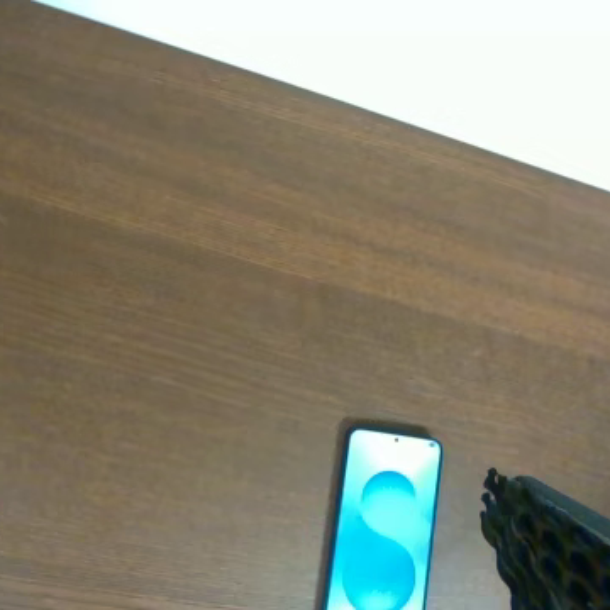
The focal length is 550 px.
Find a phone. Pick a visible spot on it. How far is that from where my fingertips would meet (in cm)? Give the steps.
Where the fingertips would meet: pixel (243, 501), depth ≈ 9.5 cm
Phone: pixel (392, 463), depth ≈ 41.0 cm
Ahead = object depth - fingertip depth = 41.0 - 9.5 = 31.5 cm
Right of the fingertips ≈ 10.8 cm
Down from the fingertips ≈ 8.4 cm
Distance = √(ahead² + right² + down²) = √(31.5² + 10.8² + 8.4²) = 34.3 cm
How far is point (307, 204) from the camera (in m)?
0.433
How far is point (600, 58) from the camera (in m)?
0.343
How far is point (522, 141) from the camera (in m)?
0.449
